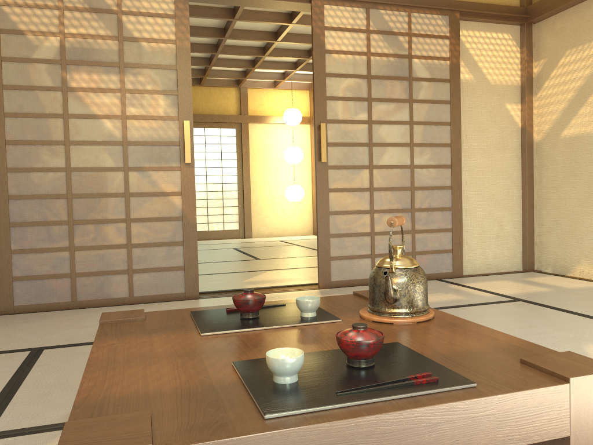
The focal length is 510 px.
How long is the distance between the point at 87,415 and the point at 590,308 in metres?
3.06

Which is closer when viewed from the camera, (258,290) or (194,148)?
(258,290)

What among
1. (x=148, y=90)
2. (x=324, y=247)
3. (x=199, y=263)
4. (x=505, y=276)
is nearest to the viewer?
(x=148, y=90)

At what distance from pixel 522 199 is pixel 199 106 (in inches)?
259

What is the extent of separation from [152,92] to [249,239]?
6.22 m

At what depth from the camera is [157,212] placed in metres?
3.68

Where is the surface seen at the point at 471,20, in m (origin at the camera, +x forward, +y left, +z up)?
(4.48, -1.52, 1.76)

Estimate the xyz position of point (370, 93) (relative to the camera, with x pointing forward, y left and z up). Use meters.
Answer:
(4.13, -0.59, 1.04)

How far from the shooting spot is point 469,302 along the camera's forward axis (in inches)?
132

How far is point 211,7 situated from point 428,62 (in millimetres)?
3049

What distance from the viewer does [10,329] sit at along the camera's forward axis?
293 cm

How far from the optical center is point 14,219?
3.41 meters

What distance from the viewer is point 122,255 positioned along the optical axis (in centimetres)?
361

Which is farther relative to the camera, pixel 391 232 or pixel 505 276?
pixel 505 276

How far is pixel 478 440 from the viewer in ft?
2.92

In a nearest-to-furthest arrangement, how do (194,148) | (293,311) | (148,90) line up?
(293,311) → (148,90) → (194,148)

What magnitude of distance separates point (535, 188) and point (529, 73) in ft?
3.40

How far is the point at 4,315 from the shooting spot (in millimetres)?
3339

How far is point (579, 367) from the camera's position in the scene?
1002mm

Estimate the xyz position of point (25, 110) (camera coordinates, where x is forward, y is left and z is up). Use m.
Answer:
(3.41, 1.80, 0.74)

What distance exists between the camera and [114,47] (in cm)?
356

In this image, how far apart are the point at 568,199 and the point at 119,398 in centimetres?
433

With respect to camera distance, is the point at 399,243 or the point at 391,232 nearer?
the point at 391,232
